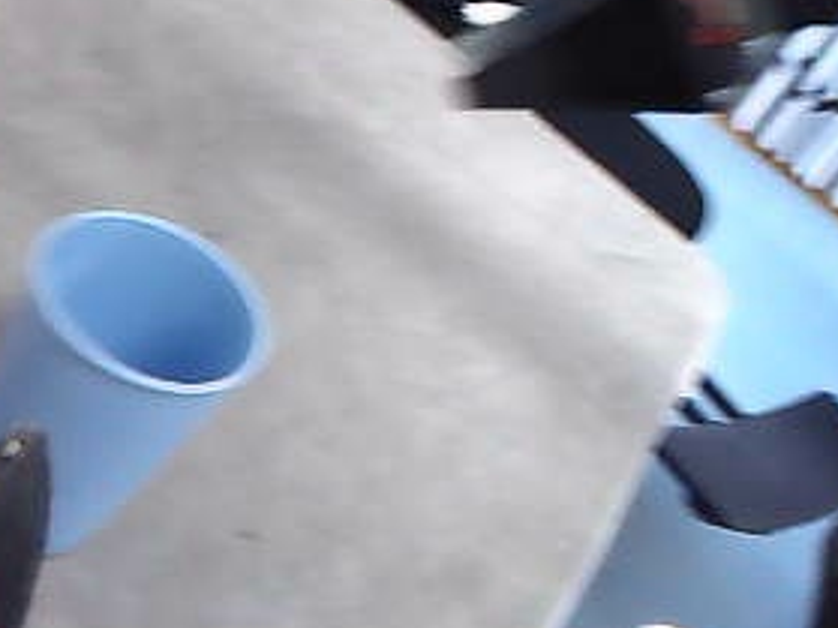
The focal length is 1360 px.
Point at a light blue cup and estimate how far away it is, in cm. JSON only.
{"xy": [136, 329], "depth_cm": 50.5}
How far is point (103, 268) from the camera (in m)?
0.491
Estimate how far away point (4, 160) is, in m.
0.641
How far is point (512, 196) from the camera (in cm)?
89.9
